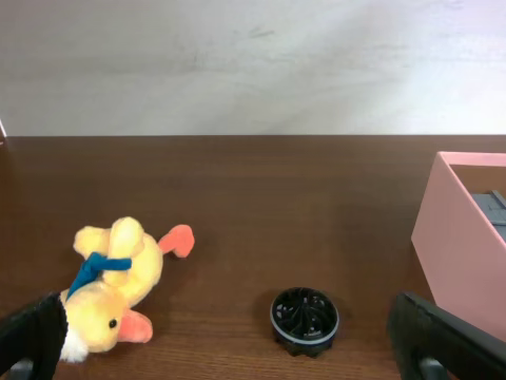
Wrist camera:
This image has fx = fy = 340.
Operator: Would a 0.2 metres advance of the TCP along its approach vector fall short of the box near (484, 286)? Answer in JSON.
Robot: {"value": false}
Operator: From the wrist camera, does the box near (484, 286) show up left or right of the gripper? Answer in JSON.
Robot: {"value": "right"}
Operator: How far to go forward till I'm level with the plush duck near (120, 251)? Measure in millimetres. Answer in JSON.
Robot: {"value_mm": 151}
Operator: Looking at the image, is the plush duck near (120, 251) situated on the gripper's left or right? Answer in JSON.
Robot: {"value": "left"}
